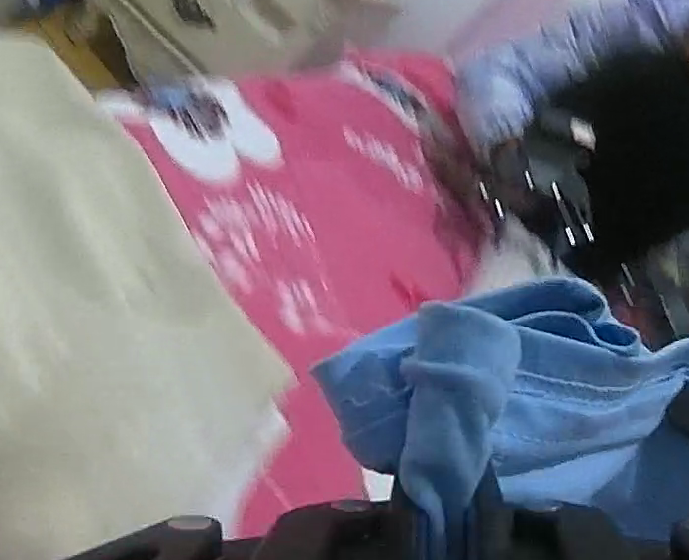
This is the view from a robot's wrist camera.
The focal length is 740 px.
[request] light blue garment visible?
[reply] yes
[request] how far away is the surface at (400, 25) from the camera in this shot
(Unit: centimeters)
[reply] 184.6 cm
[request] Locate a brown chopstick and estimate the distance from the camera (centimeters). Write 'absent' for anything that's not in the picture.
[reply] absent
